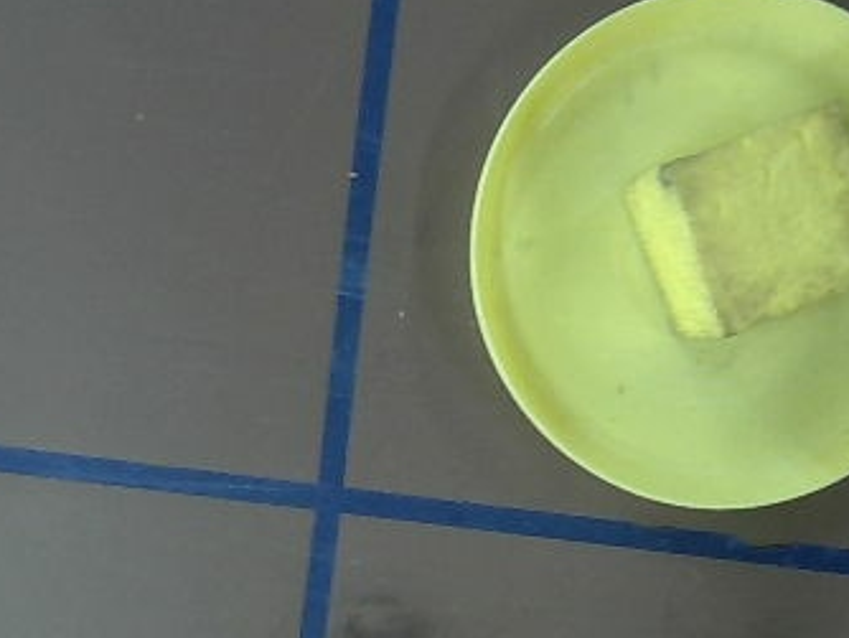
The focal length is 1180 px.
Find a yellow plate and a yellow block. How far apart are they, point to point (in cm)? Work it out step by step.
Yellow plate: at (768, 413), depth ≈ 44.2 cm
Yellow block: at (758, 227), depth ≈ 43.4 cm
Difference across the image ≈ 6.8 cm
Depth difference = 44.2 − 43.4 = 0.8 cm
Straight-line distance = √(difference across the image² + depth difference²) = √(6.8² + 0.8²) = 6.8 cm
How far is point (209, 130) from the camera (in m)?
0.432
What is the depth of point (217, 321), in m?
0.441
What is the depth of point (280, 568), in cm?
45.2
